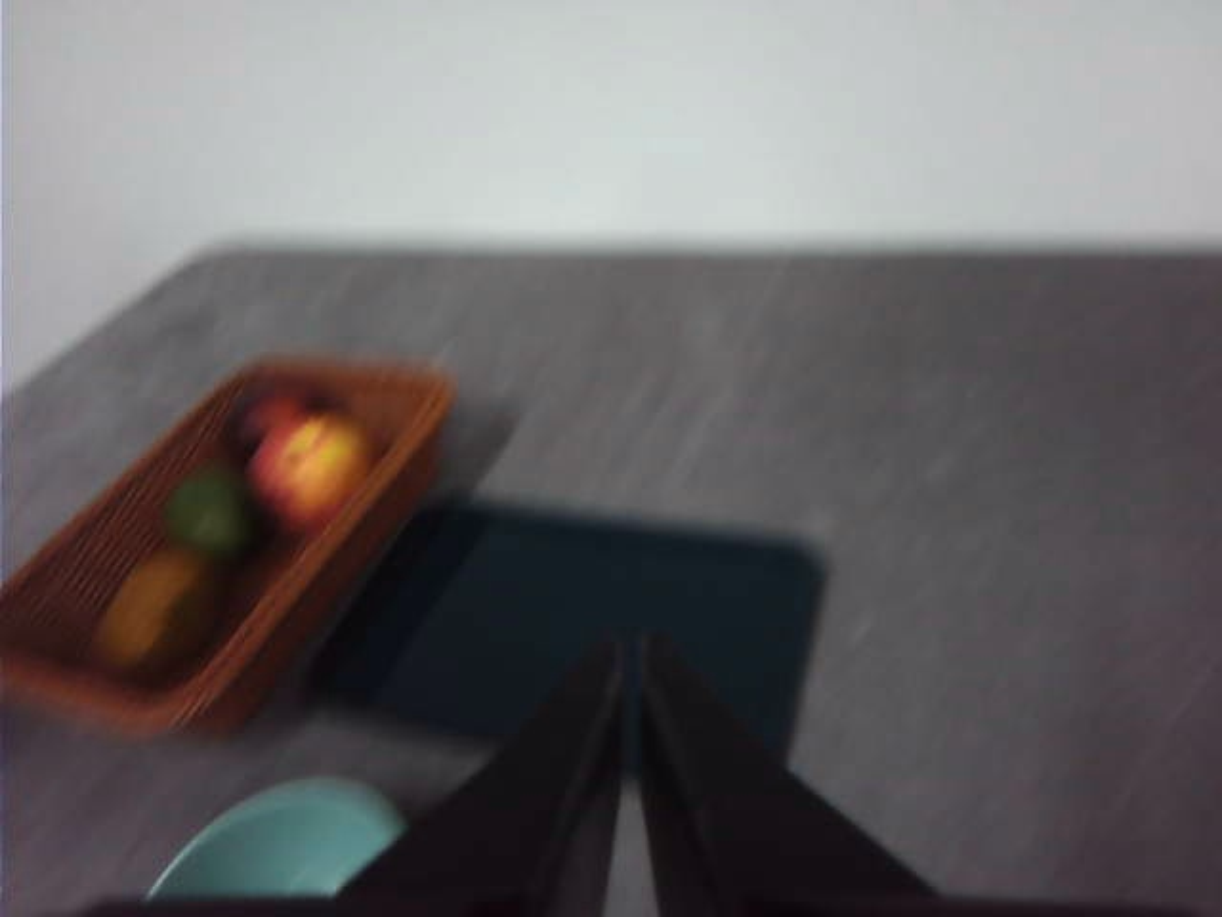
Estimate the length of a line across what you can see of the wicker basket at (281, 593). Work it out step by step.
True size ≈ 28.2 cm
Edges: (63, 710), (421, 371)
Size in pixels = sqrt((421 - 63)^2 + (710 - 371)^2) = 493 px
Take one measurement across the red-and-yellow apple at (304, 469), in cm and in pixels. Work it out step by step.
True size ≈ 7.5 cm
Edges: (267, 507), (352, 422)
Size in pixels = sqrt((352 - 267)^2 + (507 - 422)^2) = 120 px
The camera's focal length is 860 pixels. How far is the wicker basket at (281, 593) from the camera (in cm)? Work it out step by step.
Distance from the camera = focal length * true size / size in pixels = 860 * 28.2 / 493 = 49.2 cm
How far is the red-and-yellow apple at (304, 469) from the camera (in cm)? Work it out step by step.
Distance from the camera = focal length * true size / size in pixels = 860 * 7.5 / 120 = 53.8 cm
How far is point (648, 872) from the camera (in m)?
0.38
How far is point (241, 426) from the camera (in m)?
0.60
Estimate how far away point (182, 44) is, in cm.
80.7
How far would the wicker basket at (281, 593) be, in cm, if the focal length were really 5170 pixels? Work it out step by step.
Distance from the camera = focal length * true size / size in pixels = 5170 * 28.2 / 493 = 295.7 cm
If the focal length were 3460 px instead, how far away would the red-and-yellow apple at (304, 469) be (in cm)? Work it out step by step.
Distance from the camera = focal length * true size / size in pixels = 3460 * 7.5 / 120 = 216.2 cm
